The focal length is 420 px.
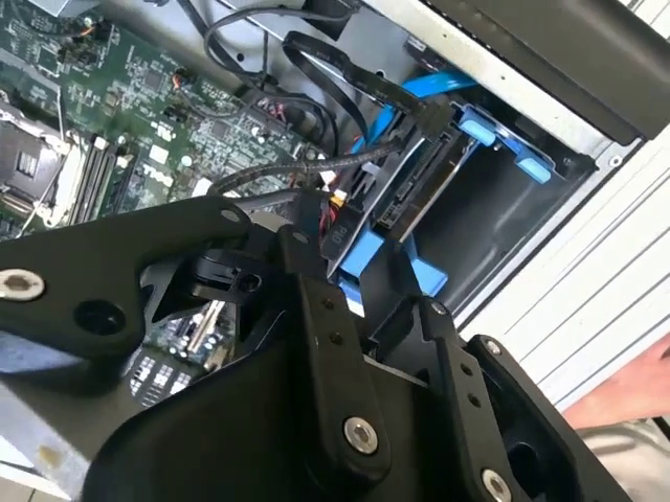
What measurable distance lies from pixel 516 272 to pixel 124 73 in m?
0.312

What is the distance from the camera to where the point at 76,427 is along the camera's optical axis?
0.200 ft

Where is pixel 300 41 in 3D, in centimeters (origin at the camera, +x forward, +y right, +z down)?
(19.3, -1.5, -9.8)

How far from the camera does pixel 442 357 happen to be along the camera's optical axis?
0.097 m

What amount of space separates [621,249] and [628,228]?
0.021 metres

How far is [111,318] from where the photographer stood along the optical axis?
6.9 cm

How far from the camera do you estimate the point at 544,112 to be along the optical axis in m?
0.167

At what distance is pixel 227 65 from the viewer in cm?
31.3

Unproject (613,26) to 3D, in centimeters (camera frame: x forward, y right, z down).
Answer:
(15.4, 10.5, -8.3)

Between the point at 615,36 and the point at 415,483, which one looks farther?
the point at 615,36

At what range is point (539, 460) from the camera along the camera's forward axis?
3.59 inches

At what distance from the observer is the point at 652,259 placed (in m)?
0.370

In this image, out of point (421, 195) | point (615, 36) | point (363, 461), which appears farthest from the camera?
point (421, 195)

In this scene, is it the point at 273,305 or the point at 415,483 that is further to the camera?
the point at 273,305

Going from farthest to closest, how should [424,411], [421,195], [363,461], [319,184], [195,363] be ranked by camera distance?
[195,363], [319,184], [421,195], [424,411], [363,461]

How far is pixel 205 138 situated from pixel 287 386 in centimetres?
29.9

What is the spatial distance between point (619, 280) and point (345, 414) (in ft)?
1.352

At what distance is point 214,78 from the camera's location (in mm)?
321

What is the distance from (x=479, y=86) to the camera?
183mm

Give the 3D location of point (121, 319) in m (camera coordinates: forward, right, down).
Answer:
(0.068, -0.035, 0.012)

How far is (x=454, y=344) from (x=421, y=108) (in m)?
0.092

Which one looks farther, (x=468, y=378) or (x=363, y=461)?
(x=468, y=378)
